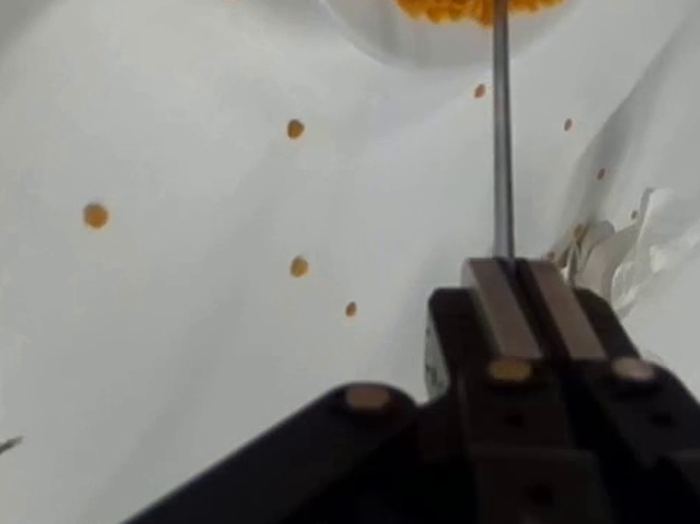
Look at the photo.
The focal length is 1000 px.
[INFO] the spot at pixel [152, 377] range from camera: 8 in.
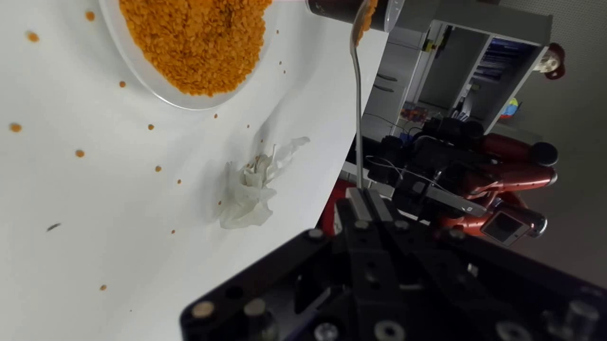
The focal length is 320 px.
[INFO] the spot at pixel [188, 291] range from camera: 15 in.
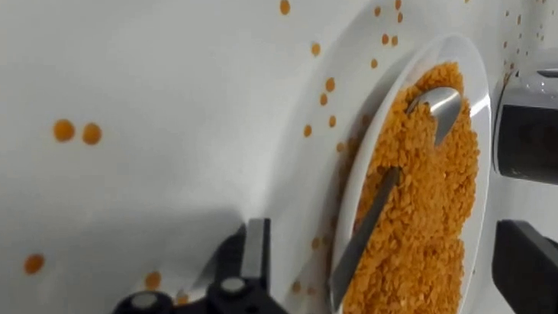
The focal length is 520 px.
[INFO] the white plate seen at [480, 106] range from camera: 12 in.
